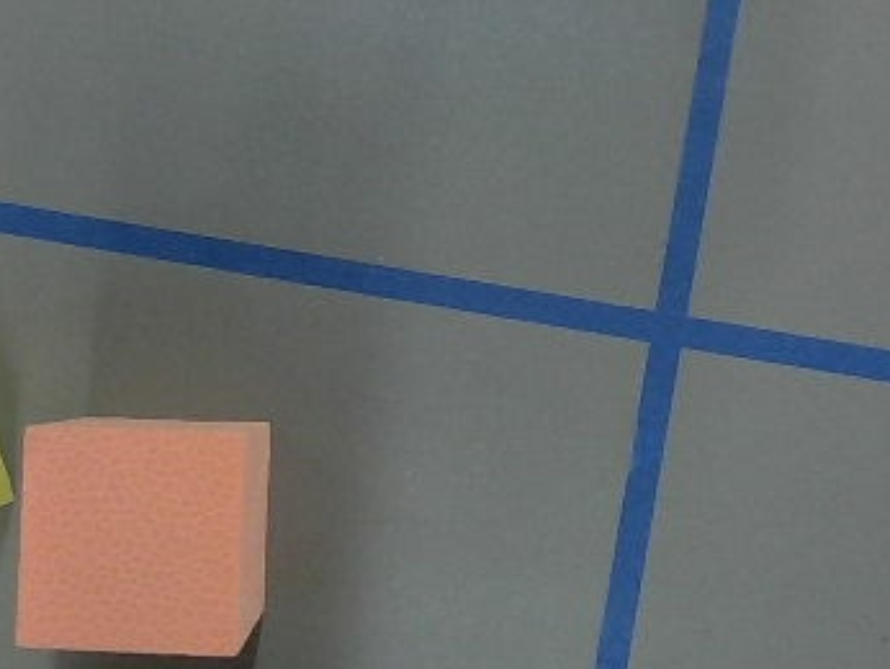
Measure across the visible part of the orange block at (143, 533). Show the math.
True span ≈ 6.2 cm
Opposite edges: (139, 653), (147, 421)
Apparent span = √((147 − 139)² + (653 − 421)²) = 232 px
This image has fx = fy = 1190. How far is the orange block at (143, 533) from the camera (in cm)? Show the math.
Distance = focal length × true span ÷ apparent span = 1190 × 6.2 ÷ 232 = 31.8 cm
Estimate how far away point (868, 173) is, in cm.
37.3
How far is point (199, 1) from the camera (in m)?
0.39
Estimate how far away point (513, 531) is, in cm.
37.7
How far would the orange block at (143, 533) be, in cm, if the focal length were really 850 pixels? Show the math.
Distance = focal length × true span ÷ apparent span = 850 × 6.2 ÷ 232 = 22.7 cm
